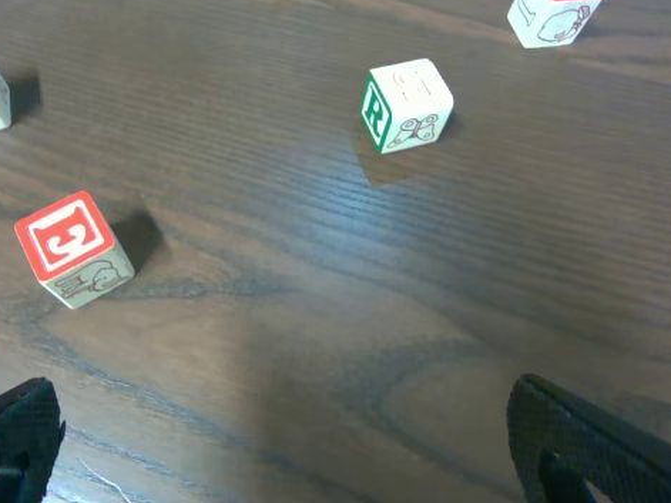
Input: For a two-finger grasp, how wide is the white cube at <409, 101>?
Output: Roughly 4.2 centimeters.
